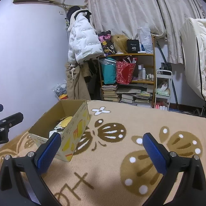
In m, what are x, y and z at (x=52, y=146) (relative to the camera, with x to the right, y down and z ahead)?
(-0.050, 0.043, 0.082)

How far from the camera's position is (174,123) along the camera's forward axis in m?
0.353

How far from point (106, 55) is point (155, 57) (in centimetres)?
65.4

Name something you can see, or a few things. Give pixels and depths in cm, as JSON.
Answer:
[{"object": "open cardboard box", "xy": [76, 128], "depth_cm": 32.5}, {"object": "patterned blanket", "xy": [133, 142], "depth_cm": 30.9}]

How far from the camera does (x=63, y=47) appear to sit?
1.263 metres

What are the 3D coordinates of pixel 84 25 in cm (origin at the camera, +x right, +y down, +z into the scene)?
(-19.7, -84.4, 79.6)

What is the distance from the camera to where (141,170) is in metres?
0.208

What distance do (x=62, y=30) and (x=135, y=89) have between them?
4.758ft

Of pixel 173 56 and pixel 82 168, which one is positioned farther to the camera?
pixel 173 56

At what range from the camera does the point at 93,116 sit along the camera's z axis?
491mm

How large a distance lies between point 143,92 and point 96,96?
65.8cm

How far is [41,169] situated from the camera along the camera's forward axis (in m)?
0.054

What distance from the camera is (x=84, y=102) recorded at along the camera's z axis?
0.395 metres

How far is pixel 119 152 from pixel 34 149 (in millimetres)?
334

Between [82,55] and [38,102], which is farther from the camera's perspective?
[38,102]

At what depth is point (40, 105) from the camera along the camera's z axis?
1132 millimetres

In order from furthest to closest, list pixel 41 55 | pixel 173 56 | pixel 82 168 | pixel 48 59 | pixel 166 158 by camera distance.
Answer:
pixel 48 59, pixel 41 55, pixel 173 56, pixel 82 168, pixel 166 158

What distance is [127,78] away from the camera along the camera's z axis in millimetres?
1011
